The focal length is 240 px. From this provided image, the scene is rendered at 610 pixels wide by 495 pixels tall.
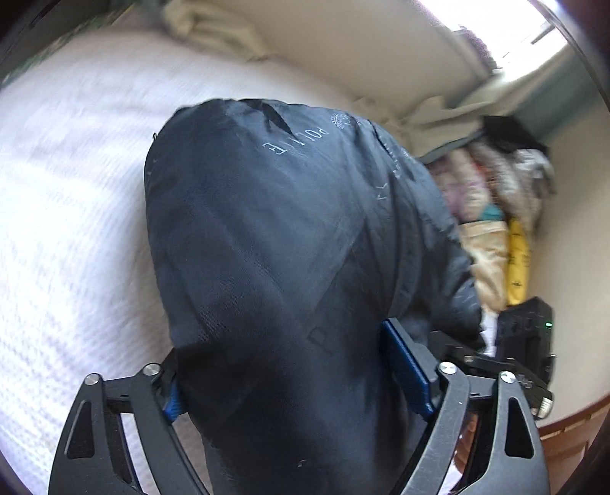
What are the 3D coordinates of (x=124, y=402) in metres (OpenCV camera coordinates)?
(-0.060, 0.049, 0.052)

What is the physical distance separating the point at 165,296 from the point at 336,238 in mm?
82

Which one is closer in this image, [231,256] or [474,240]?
[231,256]

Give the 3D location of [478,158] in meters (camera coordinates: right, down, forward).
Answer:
(0.665, -0.367, 0.613)

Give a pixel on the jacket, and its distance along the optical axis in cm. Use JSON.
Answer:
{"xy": [275, 244], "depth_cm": 9.3}

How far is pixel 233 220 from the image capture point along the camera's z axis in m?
0.09

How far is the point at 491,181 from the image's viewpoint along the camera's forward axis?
1.871ft

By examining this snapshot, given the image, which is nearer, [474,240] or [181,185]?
[181,185]

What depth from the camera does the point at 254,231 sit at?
0.302ft

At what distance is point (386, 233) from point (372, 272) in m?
0.03

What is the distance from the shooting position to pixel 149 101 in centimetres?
19.1

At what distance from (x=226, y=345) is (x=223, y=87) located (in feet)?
1.21

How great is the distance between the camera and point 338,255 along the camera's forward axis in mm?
107

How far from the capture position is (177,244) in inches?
3.60

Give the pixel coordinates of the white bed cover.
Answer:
[65,213]

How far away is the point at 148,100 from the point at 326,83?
0.63 metres

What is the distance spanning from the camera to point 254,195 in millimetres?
98

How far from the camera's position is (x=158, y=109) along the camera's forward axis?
0.644 feet

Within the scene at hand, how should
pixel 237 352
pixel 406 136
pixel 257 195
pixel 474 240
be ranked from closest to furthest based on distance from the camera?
pixel 237 352 → pixel 257 195 → pixel 474 240 → pixel 406 136
